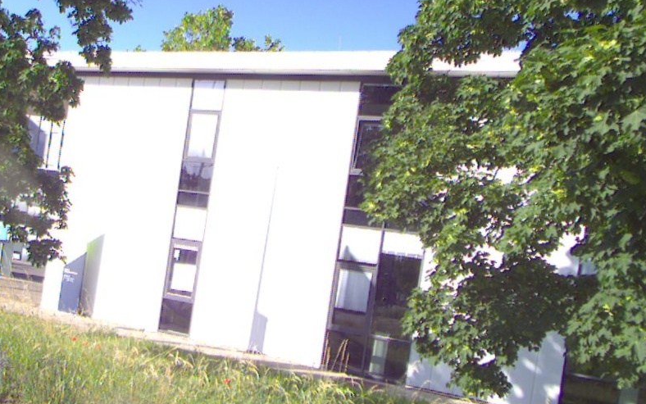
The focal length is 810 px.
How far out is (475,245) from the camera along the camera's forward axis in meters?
8.94

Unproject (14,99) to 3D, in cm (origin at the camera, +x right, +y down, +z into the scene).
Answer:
(-532, -172, 1348)

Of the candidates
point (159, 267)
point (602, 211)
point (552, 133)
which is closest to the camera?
point (552, 133)

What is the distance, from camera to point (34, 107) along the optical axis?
1376 centimetres

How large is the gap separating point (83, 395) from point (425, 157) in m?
4.70

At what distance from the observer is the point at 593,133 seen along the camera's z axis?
5.50 meters

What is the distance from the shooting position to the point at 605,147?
6.26 m

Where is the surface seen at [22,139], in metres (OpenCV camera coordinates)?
(-6.14, -1.26, 15.96)

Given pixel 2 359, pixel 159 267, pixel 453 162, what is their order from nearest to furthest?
pixel 2 359, pixel 453 162, pixel 159 267

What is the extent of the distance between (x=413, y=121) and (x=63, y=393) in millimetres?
5854

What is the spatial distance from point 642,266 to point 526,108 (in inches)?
66.5

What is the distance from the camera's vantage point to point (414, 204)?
9299mm

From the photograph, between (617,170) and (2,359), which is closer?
(617,170)

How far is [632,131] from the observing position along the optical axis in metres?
5.43

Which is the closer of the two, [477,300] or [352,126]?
[477,300]

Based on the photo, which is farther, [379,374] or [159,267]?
[159,267]

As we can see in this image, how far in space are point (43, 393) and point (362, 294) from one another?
15.2 m

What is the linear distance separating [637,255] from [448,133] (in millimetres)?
3606

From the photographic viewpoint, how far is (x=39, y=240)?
46.9ft

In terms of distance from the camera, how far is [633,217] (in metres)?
6.64

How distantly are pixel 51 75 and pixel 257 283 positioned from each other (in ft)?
38.8

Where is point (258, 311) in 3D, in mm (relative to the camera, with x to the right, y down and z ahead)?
(-1875, 3046, 23104)

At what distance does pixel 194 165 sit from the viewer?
29.7 meters
